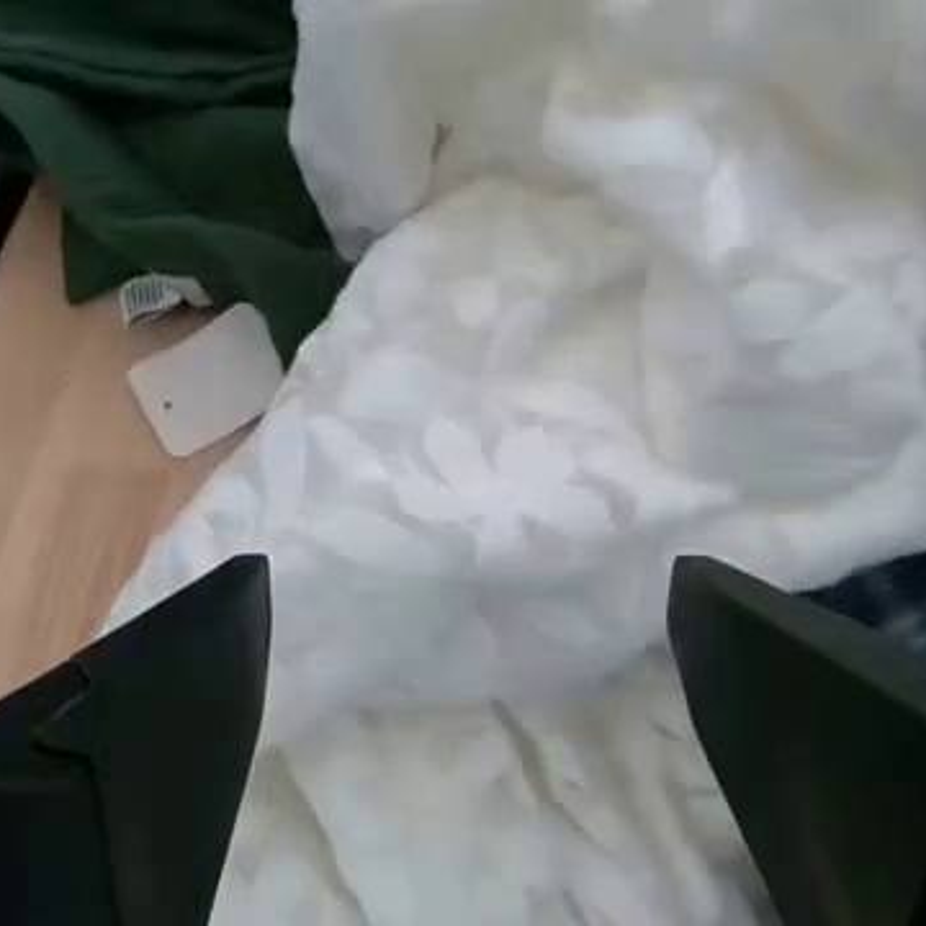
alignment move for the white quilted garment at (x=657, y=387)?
right by 36mm / up by 17mm
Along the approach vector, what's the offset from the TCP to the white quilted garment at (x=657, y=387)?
46mm
